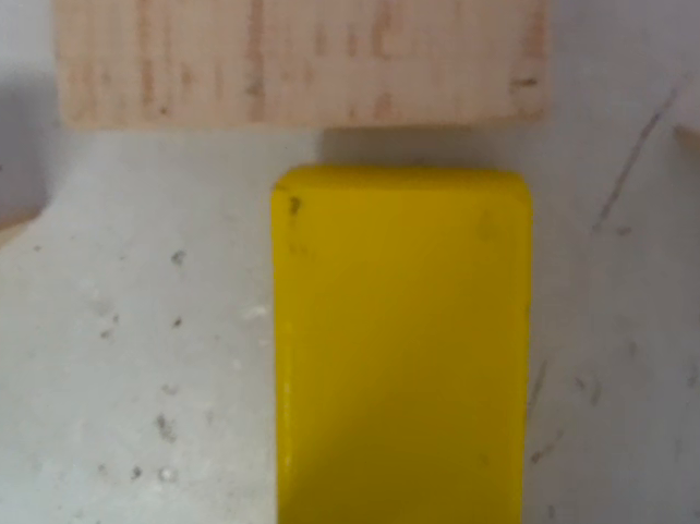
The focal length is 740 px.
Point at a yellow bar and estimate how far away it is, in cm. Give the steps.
Position in the image: (398, 248)
Edge pixels: (279, 501), (520, 501)
Size in pixels = 520 − 279 = 241 px
Real size ≈ 2.9 cm
Depth = focal length × real size / size in pixels = 740 × 2.9 / 241 = 8.9 cm
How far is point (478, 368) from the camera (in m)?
0.085
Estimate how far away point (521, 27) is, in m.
0.083
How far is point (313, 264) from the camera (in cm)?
8.7
